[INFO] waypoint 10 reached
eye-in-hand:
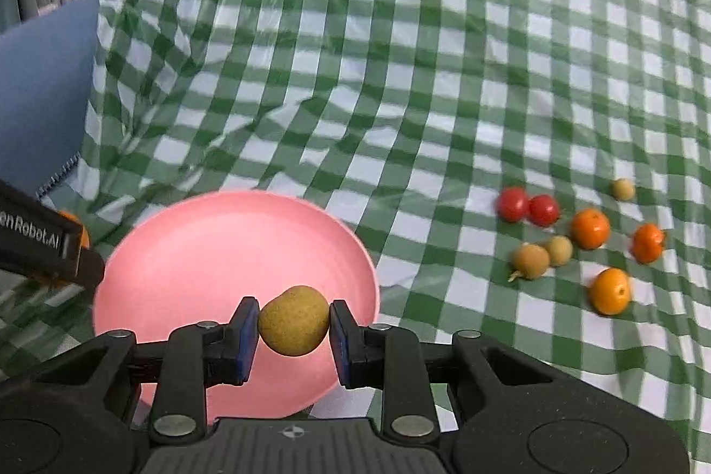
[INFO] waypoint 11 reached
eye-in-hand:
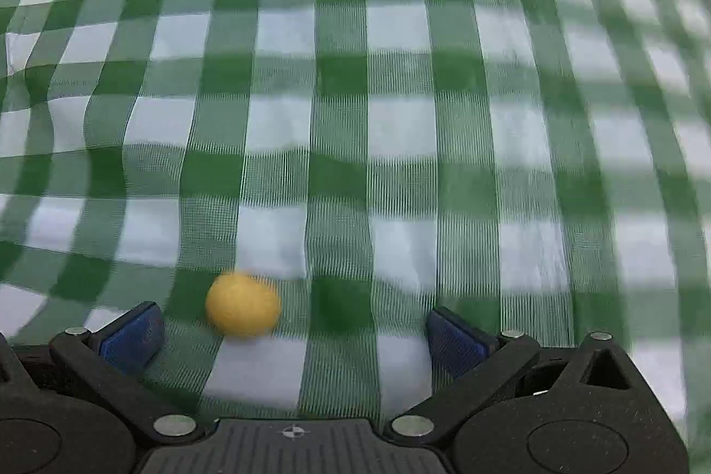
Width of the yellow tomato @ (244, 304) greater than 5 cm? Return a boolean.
false
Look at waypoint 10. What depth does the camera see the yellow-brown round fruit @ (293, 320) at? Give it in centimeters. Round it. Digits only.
13
